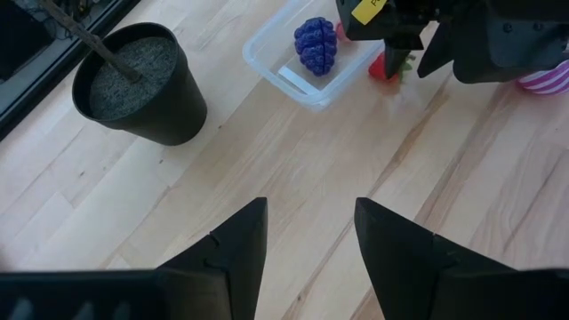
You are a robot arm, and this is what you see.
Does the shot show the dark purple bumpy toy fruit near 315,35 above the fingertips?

Yes.

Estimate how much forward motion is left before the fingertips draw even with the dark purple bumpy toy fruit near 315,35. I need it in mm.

Around 241 mm forward.

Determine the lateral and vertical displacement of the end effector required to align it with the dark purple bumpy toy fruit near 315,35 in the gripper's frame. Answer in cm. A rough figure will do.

It's 2 cm right and 8 cm up.

